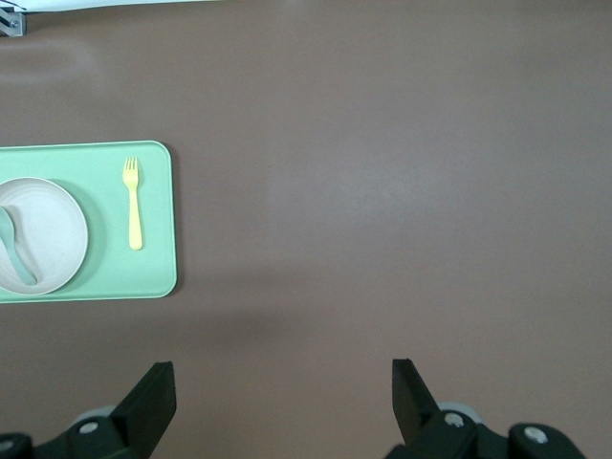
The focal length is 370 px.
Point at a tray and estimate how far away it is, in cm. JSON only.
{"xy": [116, 272], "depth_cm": 63.0}
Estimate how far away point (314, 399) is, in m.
0.628
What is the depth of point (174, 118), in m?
0.626
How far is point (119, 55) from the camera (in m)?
0.626
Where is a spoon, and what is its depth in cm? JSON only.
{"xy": [7, 229], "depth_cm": 61.9}
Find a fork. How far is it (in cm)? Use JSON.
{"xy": [130, 167], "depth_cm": 62.6}
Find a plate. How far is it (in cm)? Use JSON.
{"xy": [48, 217], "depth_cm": 62.8}
